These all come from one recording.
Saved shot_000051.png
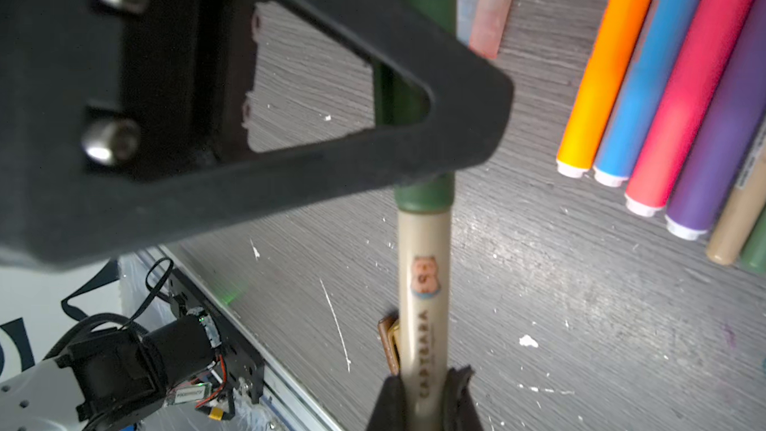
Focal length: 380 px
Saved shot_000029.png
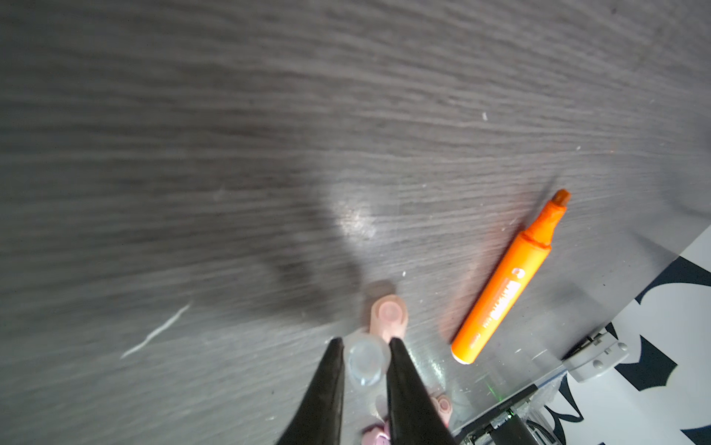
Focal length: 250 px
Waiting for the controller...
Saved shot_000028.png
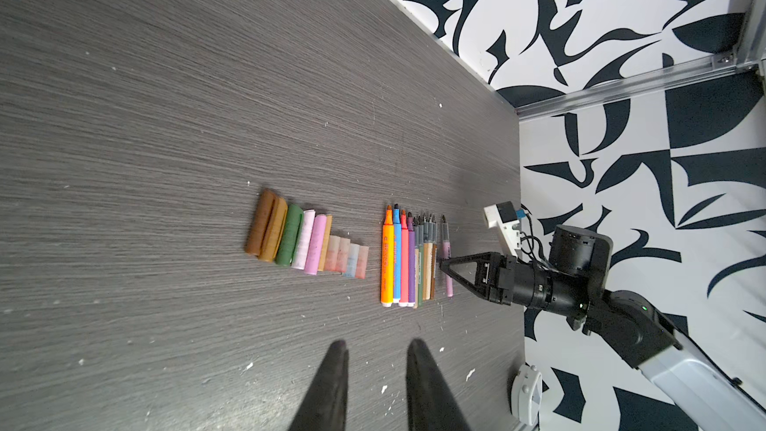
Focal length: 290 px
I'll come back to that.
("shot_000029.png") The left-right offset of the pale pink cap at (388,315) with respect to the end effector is 11 millimetres right.
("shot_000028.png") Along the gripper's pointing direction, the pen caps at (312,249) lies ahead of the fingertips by 186 millimetres.
